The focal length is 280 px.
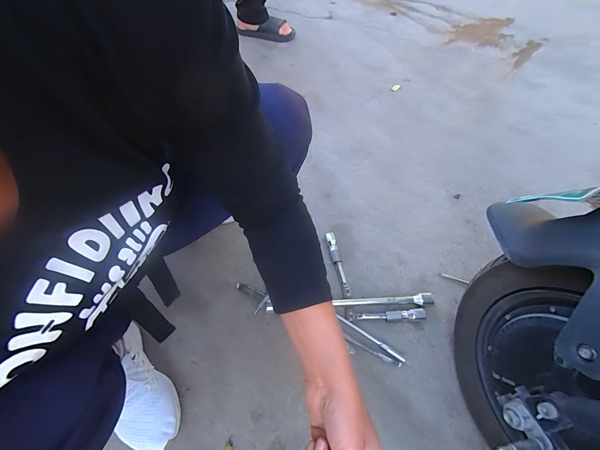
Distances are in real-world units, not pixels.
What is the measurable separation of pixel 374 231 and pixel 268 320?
328 mm

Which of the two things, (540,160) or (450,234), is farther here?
(540,160)

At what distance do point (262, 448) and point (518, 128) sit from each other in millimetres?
1101

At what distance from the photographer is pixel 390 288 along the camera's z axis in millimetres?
607

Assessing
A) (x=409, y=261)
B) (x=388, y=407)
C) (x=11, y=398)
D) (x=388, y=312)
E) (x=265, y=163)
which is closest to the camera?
(x=11, y=398)

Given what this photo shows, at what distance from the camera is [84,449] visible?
0.666ft

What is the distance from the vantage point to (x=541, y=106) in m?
0.937

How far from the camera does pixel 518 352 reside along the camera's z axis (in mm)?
393

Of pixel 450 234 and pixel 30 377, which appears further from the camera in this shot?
pixel 450 234

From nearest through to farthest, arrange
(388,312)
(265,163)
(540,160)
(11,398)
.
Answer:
(11,398) → (265,163) → (388,312) → (540,160)

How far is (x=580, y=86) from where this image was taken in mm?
994

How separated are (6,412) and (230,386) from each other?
1.356 ft

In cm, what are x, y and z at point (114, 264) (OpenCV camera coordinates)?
(-15.4, 3.3, 23.2)

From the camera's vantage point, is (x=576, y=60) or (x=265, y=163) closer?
(x=265, y=163)

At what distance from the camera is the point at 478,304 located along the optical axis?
465mm

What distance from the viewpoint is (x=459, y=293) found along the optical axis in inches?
23.30

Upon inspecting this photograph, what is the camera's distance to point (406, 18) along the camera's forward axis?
1295 mm

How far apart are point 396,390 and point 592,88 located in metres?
1.250

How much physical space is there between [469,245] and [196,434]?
0.693 m

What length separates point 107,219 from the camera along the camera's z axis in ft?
0.715

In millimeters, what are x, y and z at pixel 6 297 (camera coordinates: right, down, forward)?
(-182, 45, 172)

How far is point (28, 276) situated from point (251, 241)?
0.223m

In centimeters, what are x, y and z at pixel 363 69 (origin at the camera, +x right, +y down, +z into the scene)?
(24.4, -60.2, 107.4)
